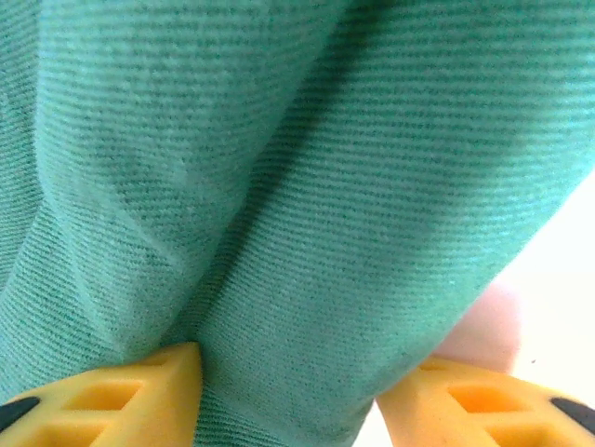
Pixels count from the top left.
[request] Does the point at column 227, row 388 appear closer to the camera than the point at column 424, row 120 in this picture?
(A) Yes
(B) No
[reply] B
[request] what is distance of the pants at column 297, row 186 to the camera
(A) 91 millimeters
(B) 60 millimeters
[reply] B
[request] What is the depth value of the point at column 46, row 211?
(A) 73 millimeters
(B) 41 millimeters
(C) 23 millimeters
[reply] A
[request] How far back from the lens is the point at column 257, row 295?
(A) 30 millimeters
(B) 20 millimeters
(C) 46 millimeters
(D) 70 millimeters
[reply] D
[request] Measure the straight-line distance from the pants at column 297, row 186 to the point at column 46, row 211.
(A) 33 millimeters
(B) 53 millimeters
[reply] B
